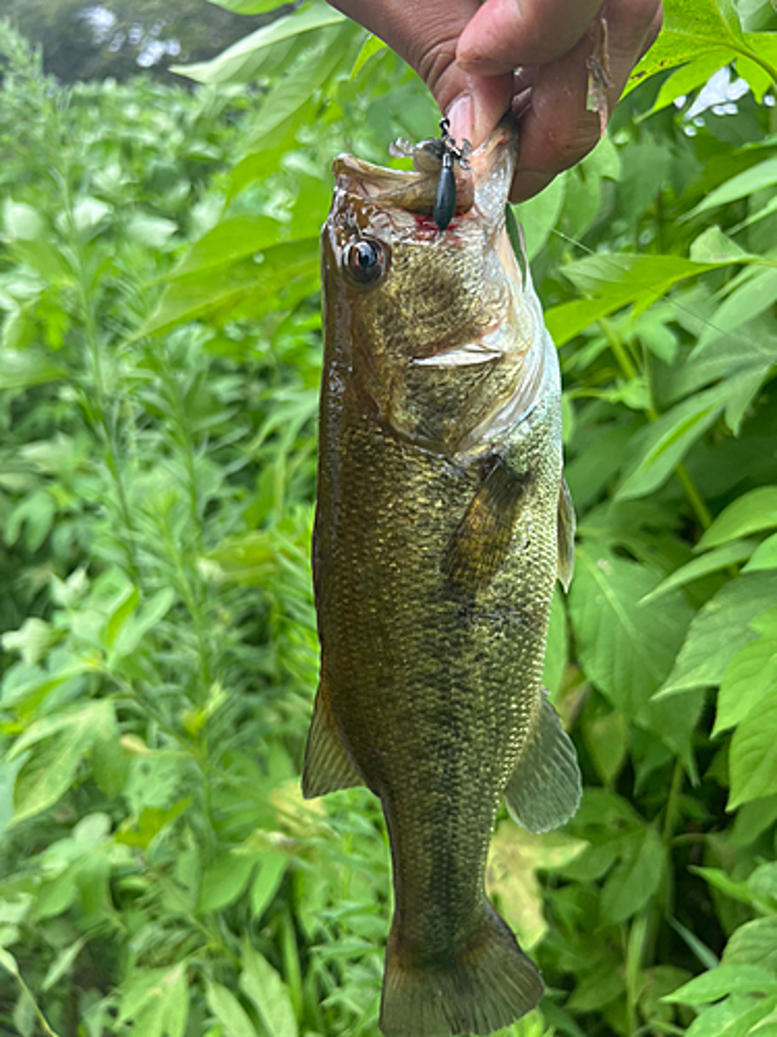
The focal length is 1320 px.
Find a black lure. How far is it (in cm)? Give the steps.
Pixel: (448, 177)
Opposite edges: (442, 229), (448, 121)
Span in pixels = sqrt((448 - 442)**2 + (229 - 121)**2) = 108 px
Actual span ~ 3.6 cm
Distance = focal length * actual span / span in pixels = 1320 * 3.6 / 108 = 44.0 cm
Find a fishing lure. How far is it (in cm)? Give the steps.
Pixel: (436, 162)
Opposite edges: (440, 121), (450, 220)
Span in pixels = sqrt((450 - 440)**2 + (220 - 121)**2) = 100 px
Actual span ~ 3.3 cm
Distance = focal length * actual span / span in pixels = 1320 * 3.3 / 100 = 43.6 cm
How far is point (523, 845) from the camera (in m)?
0.632
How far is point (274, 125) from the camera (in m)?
0.615
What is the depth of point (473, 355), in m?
0.478
